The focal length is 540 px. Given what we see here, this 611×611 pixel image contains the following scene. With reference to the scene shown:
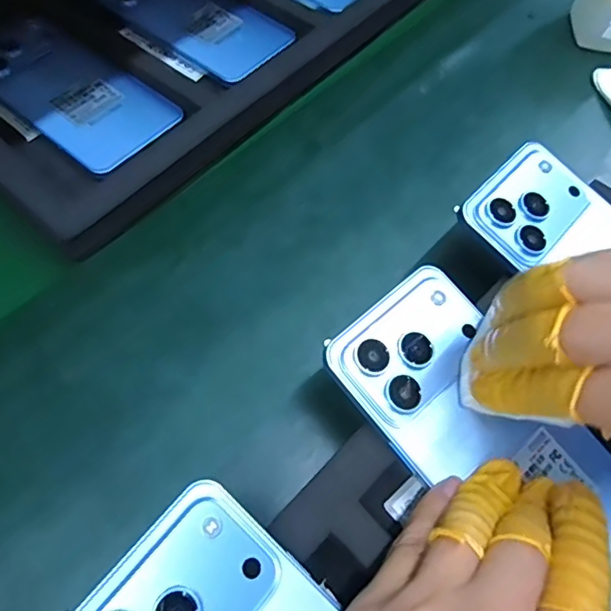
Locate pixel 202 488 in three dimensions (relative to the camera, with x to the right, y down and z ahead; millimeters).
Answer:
(-40, 69, 209)

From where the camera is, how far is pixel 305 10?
386 millimetres

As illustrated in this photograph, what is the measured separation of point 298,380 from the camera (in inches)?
10.92

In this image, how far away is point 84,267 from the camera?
290 millimetres

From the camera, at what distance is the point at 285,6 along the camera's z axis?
39.0 cm

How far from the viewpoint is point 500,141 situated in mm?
376

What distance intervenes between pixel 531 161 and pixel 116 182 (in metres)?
0.241

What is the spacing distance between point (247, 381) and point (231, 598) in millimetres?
102

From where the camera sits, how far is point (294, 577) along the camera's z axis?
0.683ft

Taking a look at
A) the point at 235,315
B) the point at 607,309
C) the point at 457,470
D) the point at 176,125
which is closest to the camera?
the point at 607,309

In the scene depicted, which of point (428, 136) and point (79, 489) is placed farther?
point (428, 136)

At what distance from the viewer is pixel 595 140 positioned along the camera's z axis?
38.5 cm

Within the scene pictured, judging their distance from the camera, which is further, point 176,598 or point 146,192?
point 146,192

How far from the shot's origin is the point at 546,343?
18.8 centimetres

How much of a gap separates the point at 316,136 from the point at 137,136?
4.63 inches

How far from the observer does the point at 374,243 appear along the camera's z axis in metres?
0.322

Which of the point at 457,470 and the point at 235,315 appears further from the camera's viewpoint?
the point at 235,315

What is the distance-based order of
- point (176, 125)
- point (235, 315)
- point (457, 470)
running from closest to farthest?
point (457, 470), point (235, 315), point (176, 125)

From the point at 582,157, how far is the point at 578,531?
10.73 inches

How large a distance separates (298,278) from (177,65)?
7.64 inches

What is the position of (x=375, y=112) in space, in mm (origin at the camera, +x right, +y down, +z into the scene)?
(49, -137, 373)

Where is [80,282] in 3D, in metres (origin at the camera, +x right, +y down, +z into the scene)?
(-0.123, -0.013, 0.287)

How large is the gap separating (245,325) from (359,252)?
0.082 metres
